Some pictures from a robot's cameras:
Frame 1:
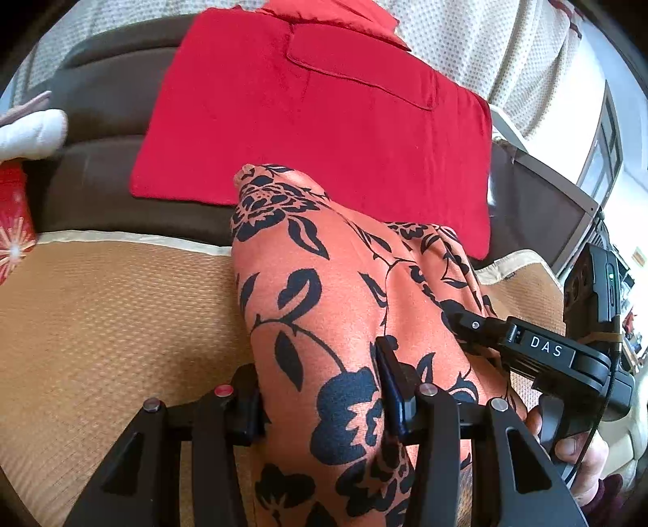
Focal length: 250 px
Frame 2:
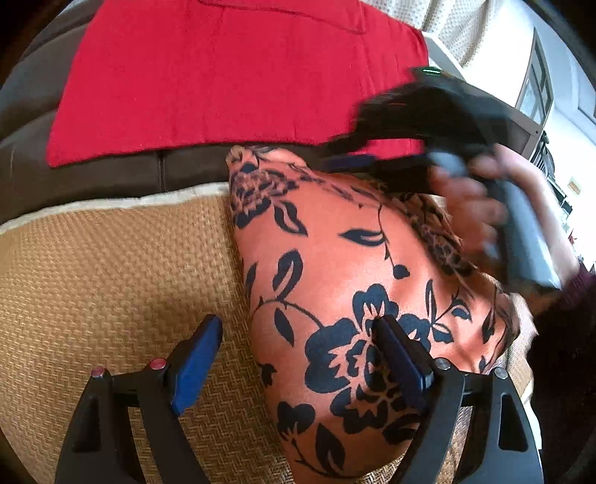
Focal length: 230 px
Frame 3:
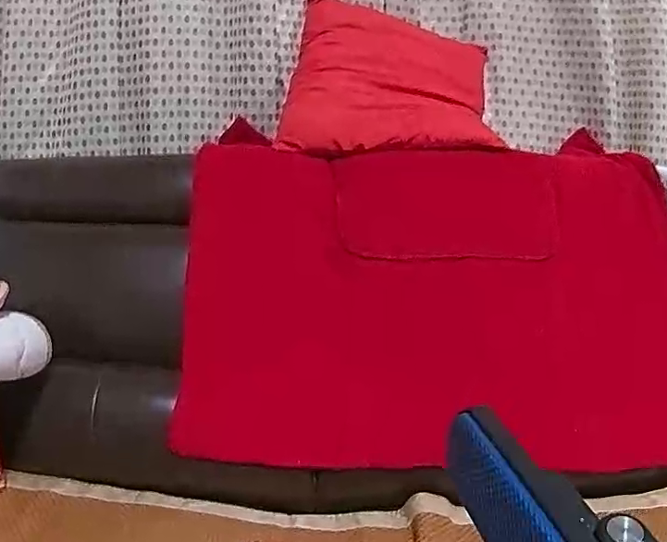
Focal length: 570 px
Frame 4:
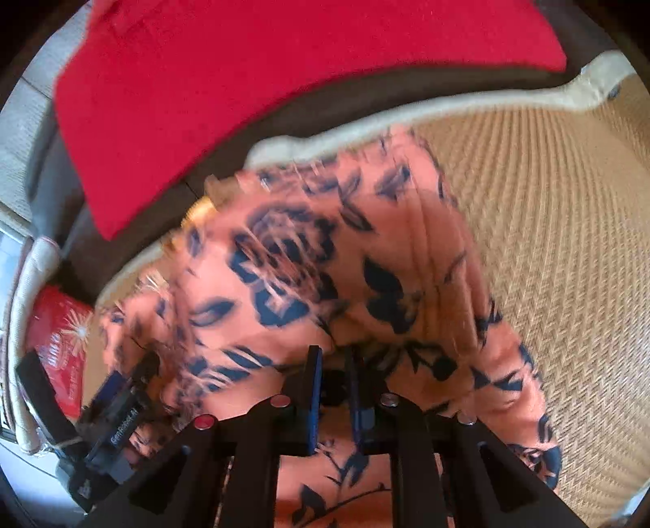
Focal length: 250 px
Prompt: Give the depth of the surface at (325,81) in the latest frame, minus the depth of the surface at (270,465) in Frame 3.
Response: -56.8 cm

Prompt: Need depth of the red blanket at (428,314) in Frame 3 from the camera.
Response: Roughly 88.9 cm

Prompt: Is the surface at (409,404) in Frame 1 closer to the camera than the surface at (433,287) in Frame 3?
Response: Yes

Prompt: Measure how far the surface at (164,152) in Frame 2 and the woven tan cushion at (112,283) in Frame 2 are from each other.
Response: Roughly 23.3 cm

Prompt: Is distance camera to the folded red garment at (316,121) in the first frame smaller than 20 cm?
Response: No

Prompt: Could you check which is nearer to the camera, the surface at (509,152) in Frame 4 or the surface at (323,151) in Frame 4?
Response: The surface at (509,152) in Frame 4

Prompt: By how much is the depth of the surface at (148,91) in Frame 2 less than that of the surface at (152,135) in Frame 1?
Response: 6.8 cm

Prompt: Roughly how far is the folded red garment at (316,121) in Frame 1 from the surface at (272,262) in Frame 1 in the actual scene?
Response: Roughly 42.1 cm

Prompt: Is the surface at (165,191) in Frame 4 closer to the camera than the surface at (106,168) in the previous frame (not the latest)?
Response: Yes

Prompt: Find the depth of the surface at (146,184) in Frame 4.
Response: Roughly 32.4 cm

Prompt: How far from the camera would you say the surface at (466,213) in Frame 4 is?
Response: Roughly 17.8 cm

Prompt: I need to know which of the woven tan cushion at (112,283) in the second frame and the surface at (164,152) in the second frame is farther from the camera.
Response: The surface at (164,152) in the second frame

